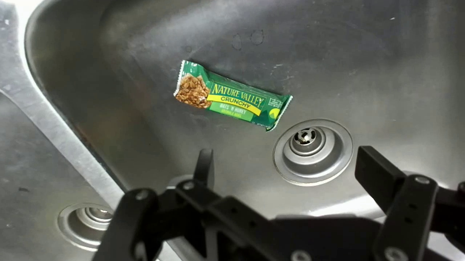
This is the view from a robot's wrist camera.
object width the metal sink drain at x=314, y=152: 4.5 inches
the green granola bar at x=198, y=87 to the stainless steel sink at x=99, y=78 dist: 4.0 inches
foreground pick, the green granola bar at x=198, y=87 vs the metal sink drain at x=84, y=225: the green granola bar
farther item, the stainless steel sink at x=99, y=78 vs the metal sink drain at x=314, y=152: the metal sink drain
